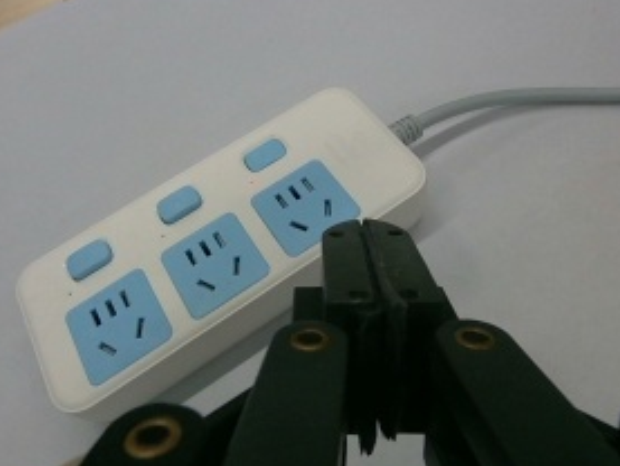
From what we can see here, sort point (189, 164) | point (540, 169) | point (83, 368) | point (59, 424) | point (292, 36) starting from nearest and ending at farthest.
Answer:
1. point (83, 368)
2. point (59, 424)
3. point (540, 169)
4. point (189, 164)
5. point (292, 36)

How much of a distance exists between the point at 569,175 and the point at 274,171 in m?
0.14

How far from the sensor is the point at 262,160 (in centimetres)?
20.9

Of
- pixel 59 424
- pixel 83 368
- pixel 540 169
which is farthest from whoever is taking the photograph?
pixel 540 169

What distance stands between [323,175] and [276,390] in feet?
0.48

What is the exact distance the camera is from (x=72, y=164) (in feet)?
0.87

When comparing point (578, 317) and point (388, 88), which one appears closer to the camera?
point (578, 317)

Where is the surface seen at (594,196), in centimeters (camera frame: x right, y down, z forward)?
(12.8, -1.7, 21.4)

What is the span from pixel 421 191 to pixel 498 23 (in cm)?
14.3

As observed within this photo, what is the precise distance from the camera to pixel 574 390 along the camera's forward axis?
0.18 meters

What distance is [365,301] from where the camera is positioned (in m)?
0.08

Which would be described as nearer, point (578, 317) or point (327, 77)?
point (578, 317)

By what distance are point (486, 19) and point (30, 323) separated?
278 millimetres

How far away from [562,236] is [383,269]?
150 millimetres

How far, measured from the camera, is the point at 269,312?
194 mm

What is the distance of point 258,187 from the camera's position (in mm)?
204

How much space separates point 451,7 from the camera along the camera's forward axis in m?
0.29

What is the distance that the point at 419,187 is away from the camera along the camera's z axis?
194mm

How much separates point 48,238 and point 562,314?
0.24 meters

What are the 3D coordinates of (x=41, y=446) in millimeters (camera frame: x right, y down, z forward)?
(-107, 85, 197)

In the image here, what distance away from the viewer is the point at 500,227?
0.699ft

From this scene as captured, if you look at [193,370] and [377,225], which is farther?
[193,370]

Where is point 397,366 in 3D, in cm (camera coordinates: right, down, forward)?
(1.4, 2.2, 7.9)
